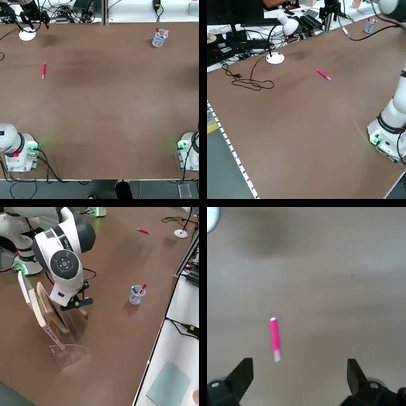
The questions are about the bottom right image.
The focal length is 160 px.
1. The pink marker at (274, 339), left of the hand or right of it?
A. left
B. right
A
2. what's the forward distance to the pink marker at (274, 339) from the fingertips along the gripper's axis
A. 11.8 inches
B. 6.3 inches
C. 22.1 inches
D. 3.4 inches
A
